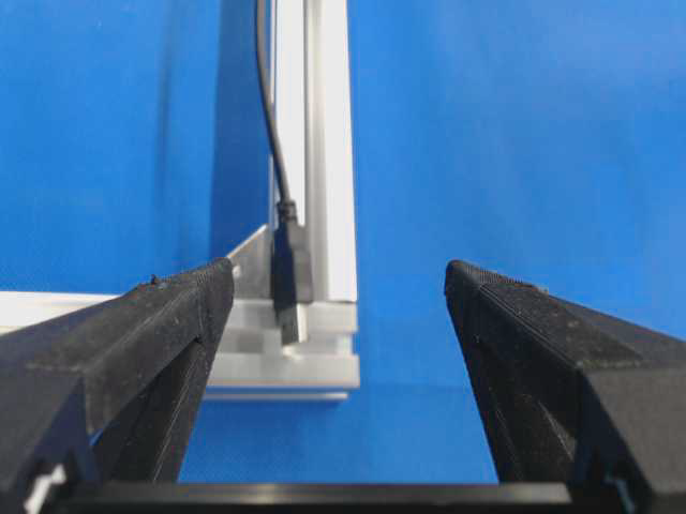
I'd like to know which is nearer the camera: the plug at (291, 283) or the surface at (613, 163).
the plug at (291, 283)
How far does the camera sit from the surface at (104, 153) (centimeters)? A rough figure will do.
28cm
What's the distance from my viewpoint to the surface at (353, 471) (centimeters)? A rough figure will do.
25cm
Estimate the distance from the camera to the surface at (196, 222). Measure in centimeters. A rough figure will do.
27cm
